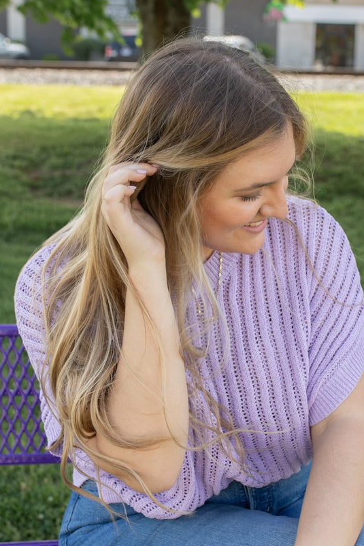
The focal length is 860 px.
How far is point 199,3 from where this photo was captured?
7.94 m

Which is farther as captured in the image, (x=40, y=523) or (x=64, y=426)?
(x=40, y=523)

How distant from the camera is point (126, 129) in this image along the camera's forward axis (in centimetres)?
167

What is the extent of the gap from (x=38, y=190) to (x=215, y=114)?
6.25 metres

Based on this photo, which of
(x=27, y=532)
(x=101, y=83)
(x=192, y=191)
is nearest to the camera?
(x=192, y=191)

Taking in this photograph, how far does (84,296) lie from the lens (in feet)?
5.45

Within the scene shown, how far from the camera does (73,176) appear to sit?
26.2ft

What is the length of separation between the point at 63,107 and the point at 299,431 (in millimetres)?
10351

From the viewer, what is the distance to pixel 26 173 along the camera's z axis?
26.3 ft

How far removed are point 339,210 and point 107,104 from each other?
18.8ft

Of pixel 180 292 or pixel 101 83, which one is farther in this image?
pixel 101 83

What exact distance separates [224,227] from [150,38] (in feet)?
21.9

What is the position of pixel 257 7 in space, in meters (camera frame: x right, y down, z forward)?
(3.73, -13.13, 42.20)

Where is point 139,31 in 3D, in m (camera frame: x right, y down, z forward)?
(-0.45, -2.55, 9.07)

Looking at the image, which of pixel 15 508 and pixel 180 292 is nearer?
pixel 180 292

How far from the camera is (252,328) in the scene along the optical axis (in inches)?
73.6

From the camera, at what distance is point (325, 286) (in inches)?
74.7

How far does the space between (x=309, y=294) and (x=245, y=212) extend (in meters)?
0.33

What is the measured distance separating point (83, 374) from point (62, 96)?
11.4m

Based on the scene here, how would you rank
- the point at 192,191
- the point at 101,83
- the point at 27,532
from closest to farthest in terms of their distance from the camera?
the point at 192,191, the point at 27,532, the point at 101,83

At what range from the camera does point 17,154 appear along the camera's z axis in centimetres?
860

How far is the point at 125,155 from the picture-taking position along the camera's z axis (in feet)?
5.43

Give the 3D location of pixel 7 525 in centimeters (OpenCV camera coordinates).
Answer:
(-60, 87, 295)
